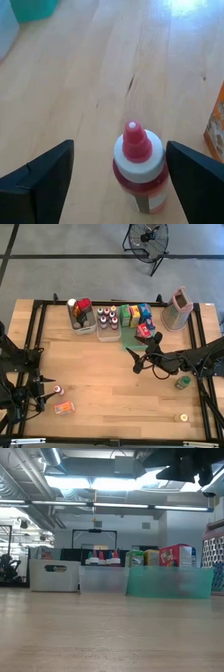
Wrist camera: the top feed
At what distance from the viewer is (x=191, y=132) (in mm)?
214

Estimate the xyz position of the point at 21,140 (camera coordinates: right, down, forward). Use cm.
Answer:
(-11.4, 3.6, 24.5)

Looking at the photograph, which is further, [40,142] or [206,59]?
[206,59]

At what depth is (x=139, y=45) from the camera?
0.308 metres

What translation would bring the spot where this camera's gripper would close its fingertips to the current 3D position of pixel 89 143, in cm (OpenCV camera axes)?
(-2.9, 1.5, 11.7)

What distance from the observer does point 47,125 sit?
0.251 m

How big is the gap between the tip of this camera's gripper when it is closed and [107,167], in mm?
104

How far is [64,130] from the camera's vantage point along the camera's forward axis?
24.3cm

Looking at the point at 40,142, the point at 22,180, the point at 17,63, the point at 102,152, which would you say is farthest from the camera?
the point at 17,63

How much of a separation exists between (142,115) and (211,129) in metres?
0.075

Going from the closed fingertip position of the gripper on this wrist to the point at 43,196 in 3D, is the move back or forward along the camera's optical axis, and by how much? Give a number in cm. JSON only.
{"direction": "back", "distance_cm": 4.4}

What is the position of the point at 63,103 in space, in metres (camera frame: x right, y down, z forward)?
(-0.066, -0.011, 0.269)

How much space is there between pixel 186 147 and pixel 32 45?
35.5cm

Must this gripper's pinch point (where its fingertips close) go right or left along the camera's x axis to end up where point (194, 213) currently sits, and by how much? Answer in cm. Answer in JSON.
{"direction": "right", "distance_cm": 2.9}

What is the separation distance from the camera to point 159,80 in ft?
0.859

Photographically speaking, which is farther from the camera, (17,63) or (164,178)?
(17,63)

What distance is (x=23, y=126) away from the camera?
257 millimetres

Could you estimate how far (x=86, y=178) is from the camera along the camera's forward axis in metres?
0.204

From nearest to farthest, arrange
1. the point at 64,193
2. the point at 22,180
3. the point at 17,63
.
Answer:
the point at 22,180
the point at 64,193
the point at 17,63

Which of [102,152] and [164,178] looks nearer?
[164,178]

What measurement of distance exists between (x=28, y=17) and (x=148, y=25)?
10.08 inches

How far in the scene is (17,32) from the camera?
0.402m

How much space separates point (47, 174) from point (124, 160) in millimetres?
49

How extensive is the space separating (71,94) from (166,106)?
126 mm

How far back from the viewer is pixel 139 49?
0.302 m

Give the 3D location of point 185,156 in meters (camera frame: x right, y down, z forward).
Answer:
(0.031, 0.019, 0.087)

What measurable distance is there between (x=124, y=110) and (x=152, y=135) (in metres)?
0.136
